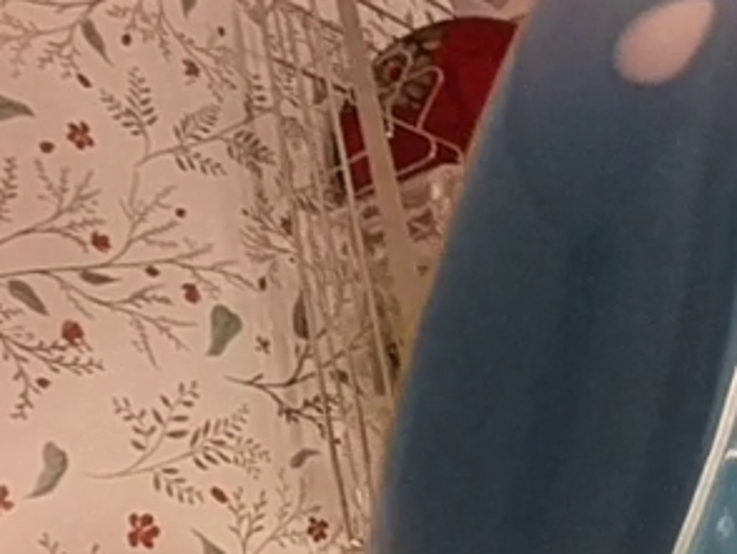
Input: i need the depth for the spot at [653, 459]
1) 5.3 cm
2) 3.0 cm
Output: 1
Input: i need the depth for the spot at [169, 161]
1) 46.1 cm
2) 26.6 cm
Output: 1
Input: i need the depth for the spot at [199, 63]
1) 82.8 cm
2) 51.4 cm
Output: 2
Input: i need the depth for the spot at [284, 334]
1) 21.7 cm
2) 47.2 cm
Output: 2
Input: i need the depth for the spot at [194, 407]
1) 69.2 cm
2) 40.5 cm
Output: 2
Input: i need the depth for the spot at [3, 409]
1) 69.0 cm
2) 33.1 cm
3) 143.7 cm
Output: 2
